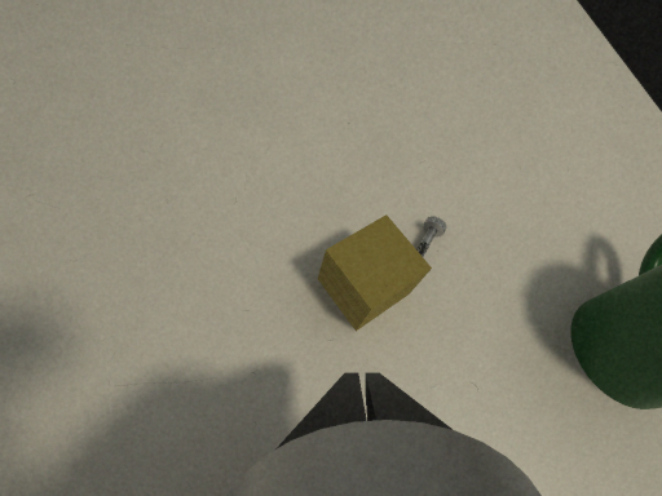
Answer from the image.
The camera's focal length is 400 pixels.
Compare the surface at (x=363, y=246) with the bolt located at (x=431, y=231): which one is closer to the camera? The surface at (x=363, y=246).
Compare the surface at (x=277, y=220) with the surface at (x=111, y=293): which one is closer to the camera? The surface at (x=111, y=293).
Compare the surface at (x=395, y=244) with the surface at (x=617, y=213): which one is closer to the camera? The surface at (x=395, y=244).
